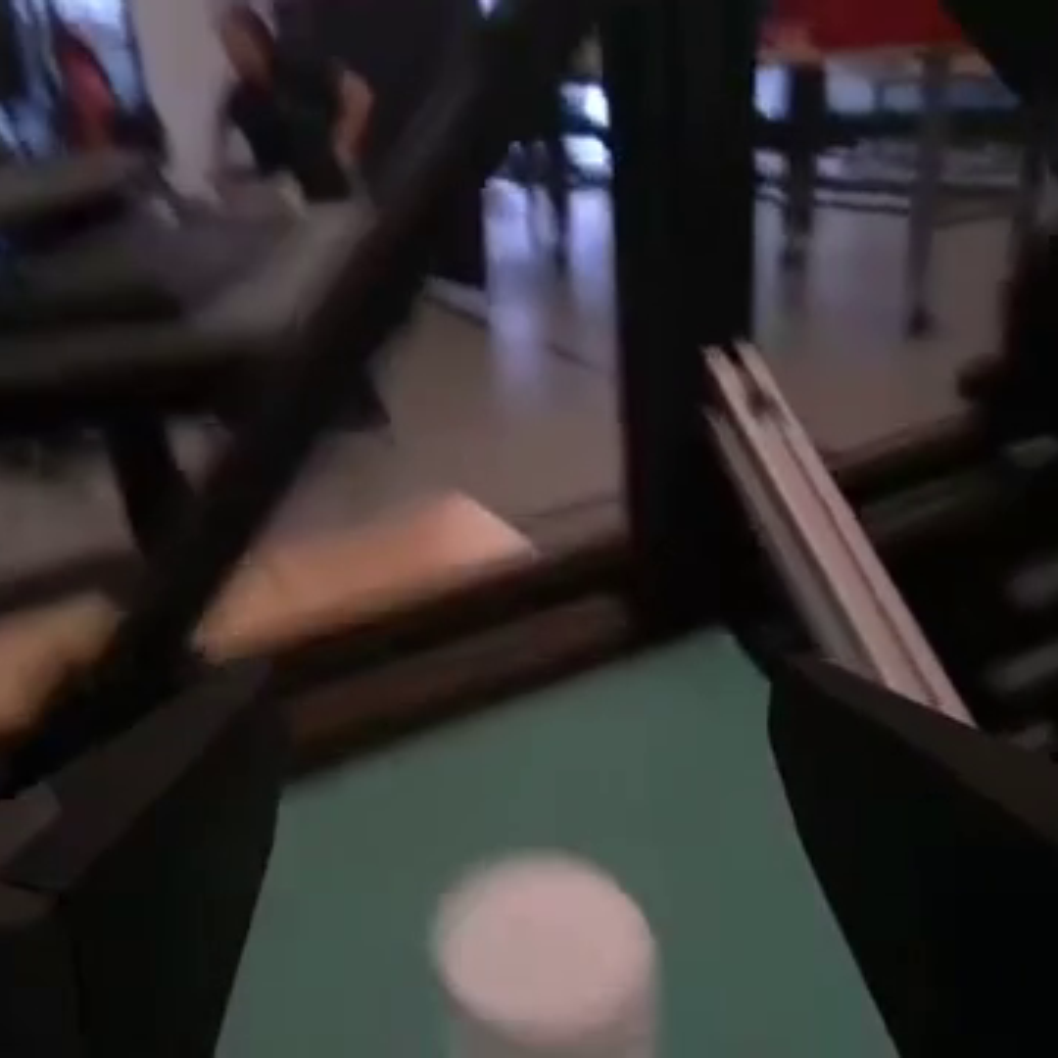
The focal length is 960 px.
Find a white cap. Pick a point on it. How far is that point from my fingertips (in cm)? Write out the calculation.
Where the fingertips would meet: at (534, 704), depth ~ 11.0 cm
White cap: at (539, 938), depth ~ 15.0 cm
Ahead = object depth - fingertip depth = 15.0 - 11.0 = 4.0 cm
Right of the fingertips ~ 0.5 cm
Down from the fingertips ~ 4.4 cm
Straight-line distance = sqrt(ahead**2 + right**2 + down**2) = sqrt(4.0**2 + 0.5**2 + 4.4**2) = 6.0 cm
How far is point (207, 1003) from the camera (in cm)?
8.3
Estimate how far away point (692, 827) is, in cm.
25.6
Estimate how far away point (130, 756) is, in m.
0.079
